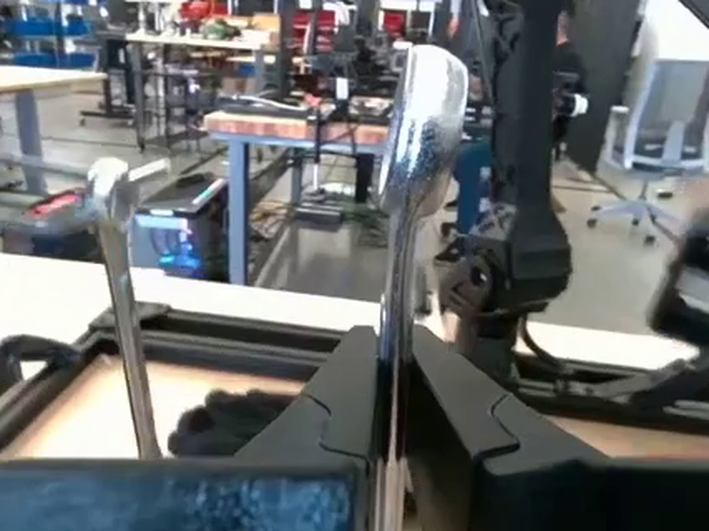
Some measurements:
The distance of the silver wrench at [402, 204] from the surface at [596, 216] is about 3.92 m.
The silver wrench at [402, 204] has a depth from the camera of 0.09 m.
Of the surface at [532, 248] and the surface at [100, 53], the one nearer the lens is the surface at [532, 248].
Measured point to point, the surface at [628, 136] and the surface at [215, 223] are 2.71 m apart.
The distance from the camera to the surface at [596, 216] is 3.64 m.
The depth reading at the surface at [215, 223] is 1.96 m.
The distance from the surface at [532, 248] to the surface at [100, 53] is 5.44 m.
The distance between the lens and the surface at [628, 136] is 3.37 m.
